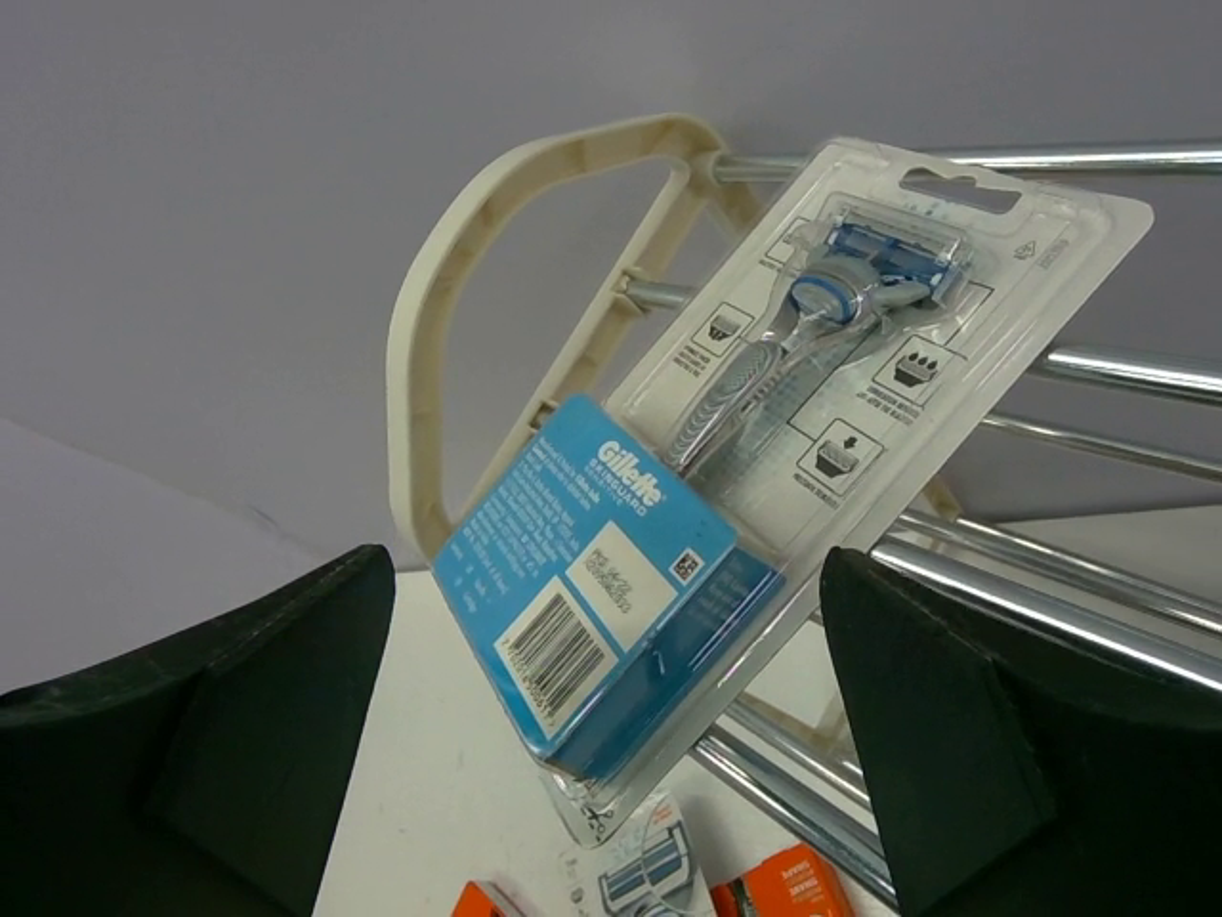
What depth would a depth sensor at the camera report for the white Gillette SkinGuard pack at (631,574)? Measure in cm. Its depth is about 18.1 cm.
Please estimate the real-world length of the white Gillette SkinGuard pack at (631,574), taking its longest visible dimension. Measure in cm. Maybe 18.7 cm.
